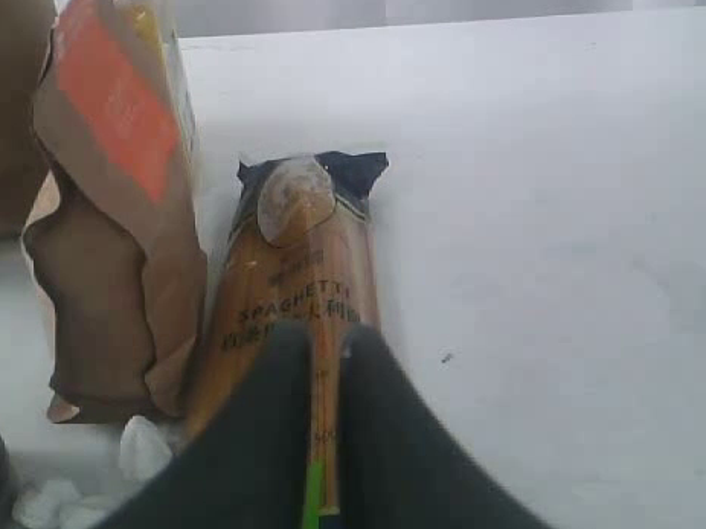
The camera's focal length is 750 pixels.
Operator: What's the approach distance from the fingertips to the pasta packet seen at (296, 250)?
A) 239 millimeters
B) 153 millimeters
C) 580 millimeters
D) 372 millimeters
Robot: A
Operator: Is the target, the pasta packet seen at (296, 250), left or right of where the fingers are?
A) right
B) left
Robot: B
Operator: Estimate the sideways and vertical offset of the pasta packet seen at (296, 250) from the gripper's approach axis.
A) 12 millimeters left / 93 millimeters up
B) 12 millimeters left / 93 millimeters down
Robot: B
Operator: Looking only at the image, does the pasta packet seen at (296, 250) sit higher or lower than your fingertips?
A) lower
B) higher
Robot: B
